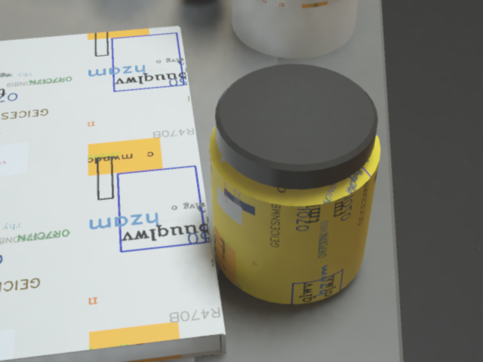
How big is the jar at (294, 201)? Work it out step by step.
Actual size ≈ 11.6 cm
Endpoints: (294, 64), (294, 303)
Apparent size = 303 - 64 = 239 px
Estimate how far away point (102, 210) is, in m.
0.422
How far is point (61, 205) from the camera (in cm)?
42.4
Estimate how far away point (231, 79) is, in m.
0.527
